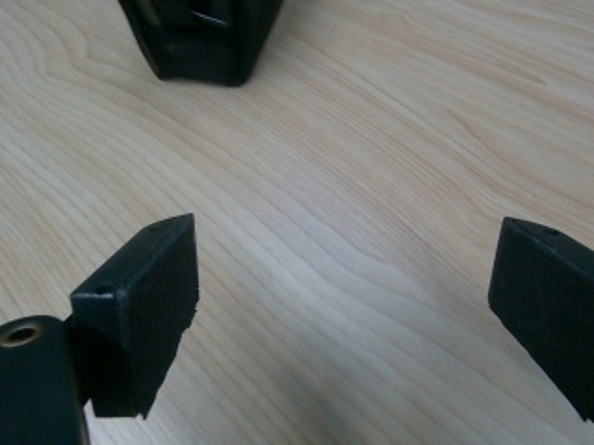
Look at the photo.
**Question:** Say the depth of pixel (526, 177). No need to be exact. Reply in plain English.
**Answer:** That's 18 centimeters.

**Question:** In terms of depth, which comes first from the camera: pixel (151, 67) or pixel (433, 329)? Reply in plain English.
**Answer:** Pixel (433, 329) is nearer the lens.

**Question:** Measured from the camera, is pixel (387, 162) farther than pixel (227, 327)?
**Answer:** yes

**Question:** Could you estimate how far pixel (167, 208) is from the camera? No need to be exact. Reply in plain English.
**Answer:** It's about 18 centimeters away.

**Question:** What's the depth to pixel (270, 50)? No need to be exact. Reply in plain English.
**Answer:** Approximately 25 centimeters.

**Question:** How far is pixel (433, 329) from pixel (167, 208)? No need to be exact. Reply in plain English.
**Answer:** Best guess: 12 centimeters.

